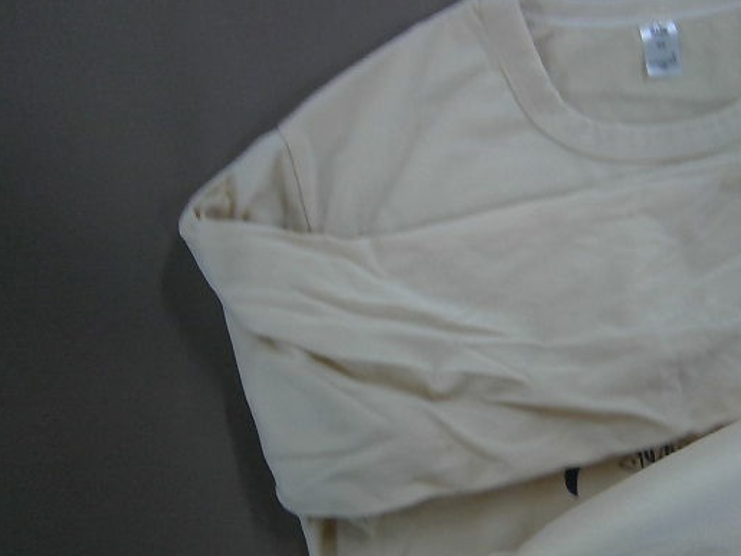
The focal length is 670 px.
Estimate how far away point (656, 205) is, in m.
0.34
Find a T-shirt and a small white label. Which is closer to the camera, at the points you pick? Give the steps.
T-shirt: pixel (550, 272), depth ≈ 31.4 cm
Small white label: pixel (658, 35), depth ≈ 35.4 cm
Compare the depths: 31.4 < 35.4
Closer: T-shirt
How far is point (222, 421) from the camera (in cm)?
29.9
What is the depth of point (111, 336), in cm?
29.7
